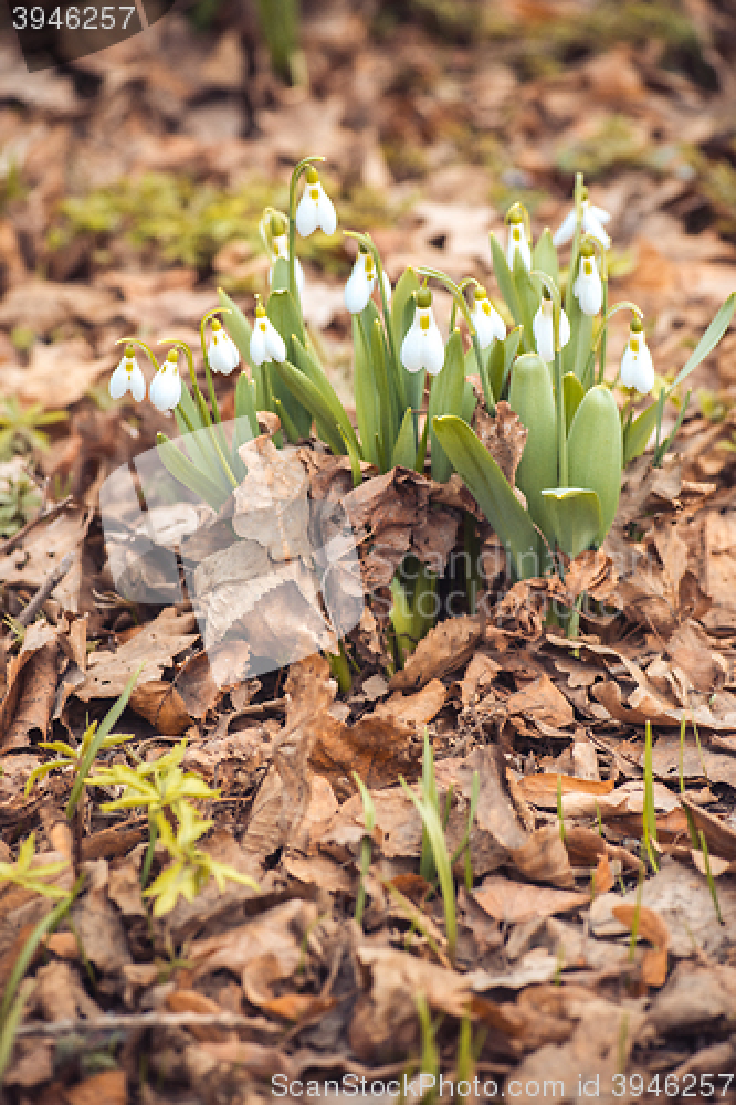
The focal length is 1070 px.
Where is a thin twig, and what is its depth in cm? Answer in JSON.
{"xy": [47, 588], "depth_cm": 42.2}
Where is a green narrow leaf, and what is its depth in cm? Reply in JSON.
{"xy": [538, 434], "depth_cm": 39.5}
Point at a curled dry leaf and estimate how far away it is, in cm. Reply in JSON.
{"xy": [524, 900], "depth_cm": 33.8}
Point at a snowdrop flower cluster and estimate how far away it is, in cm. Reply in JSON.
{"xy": [423, 339], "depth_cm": 35.9}
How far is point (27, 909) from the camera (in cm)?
33.3
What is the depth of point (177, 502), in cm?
48.1
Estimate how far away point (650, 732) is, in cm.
39.2
